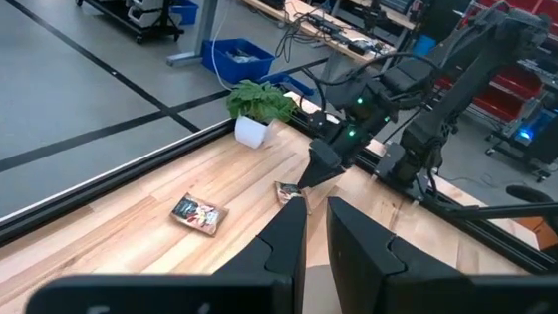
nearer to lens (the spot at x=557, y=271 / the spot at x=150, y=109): spot at x=557, y=271
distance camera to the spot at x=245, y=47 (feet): 10.4
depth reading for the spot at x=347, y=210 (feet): 0.3
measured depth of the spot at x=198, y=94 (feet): 8.4
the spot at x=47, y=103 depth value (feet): 6.3
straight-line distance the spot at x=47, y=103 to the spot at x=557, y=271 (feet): 7.8
